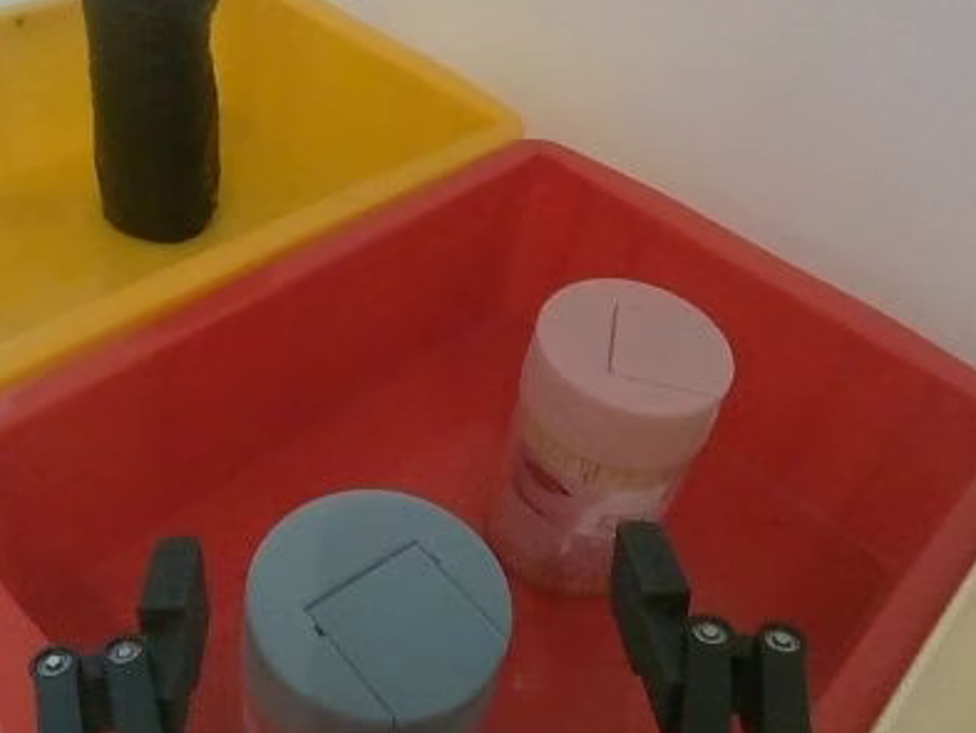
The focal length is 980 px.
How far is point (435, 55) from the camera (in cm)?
45.1
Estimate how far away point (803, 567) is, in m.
0.291
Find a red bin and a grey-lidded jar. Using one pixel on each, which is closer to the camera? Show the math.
Red bin: at (68, 426), depth ≈ 23.5 cm
Grey-lidded jar: at (376, 622), depth ≈ 17.7 cm
Depths: 17.7 < 23.5
Answer: grey-lidded jar
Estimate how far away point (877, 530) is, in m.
0.292
